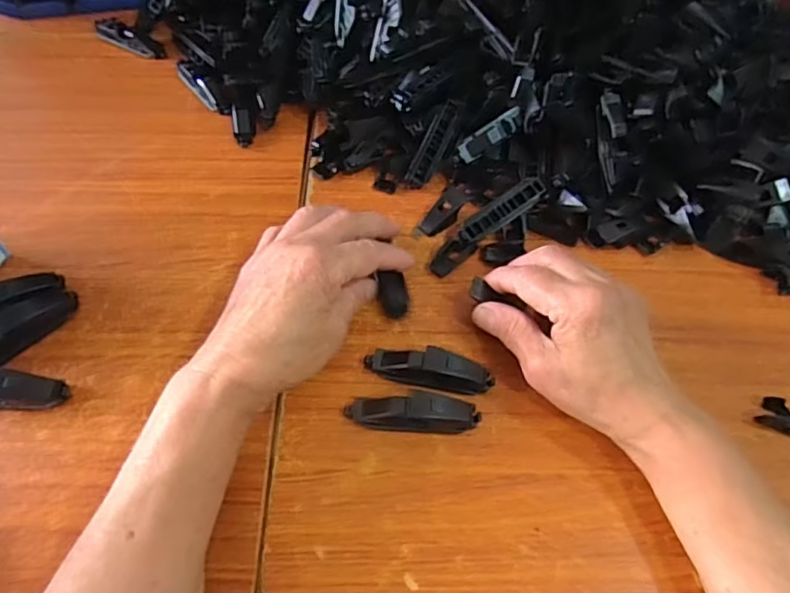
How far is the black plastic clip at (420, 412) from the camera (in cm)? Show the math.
Edge pixels: (343, 409), (481, 416)
Actual size ≈ 8.4 cm
Apparent size = √((481 - 343)² + (416 - 409)²) = 138 px
Focal length ≈ 580 px
Distance from the camera = focal length × actual size / apparent size = 580 × 8.4 / 138 = 35.3 cm
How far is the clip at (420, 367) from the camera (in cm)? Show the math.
Edge pixels: (363, 357), (494, 381)
Actual size ≈ 8.5 cm
Apparent size = √((494 - 363)² + (381 - 357)²) = 133 px
Distance from the camera = focal length × actual size / apparent size = 580 × 8.5 / 133 = 37.1 cm
